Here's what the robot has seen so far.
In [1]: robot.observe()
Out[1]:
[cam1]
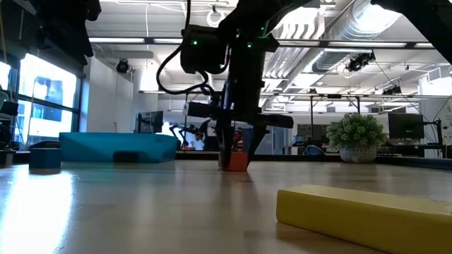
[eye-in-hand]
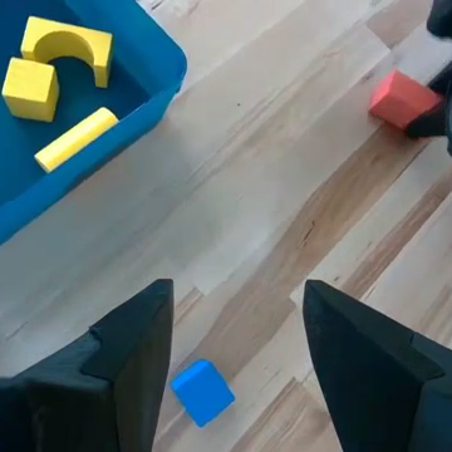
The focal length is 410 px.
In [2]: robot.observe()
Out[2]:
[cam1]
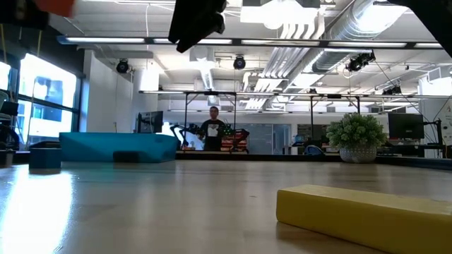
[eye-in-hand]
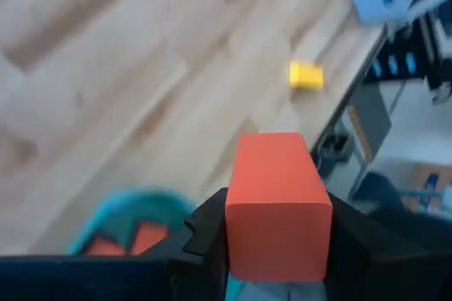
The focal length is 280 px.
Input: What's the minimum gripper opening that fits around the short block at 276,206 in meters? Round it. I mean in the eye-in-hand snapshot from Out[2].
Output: 0.03
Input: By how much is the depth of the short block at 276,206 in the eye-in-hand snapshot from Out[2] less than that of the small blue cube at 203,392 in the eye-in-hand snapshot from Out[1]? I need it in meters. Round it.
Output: 0.18
